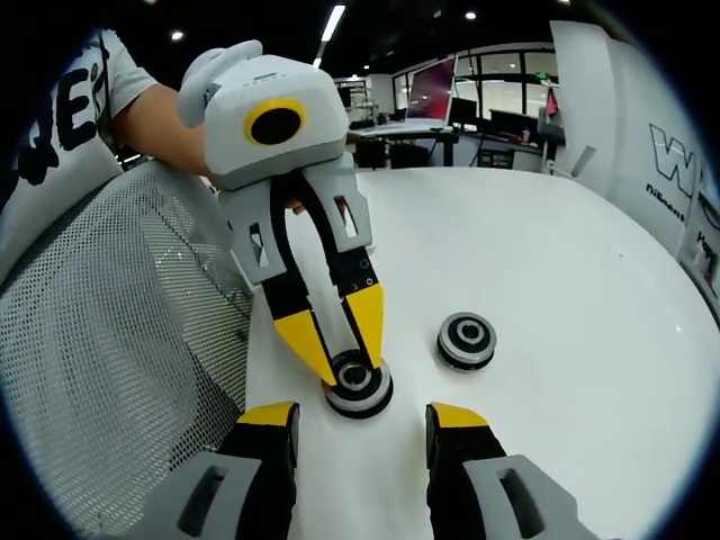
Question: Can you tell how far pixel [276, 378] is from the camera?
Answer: about 155 mm

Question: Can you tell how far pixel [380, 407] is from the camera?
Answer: about 127 mm

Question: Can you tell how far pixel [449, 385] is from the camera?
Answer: about 142 mm

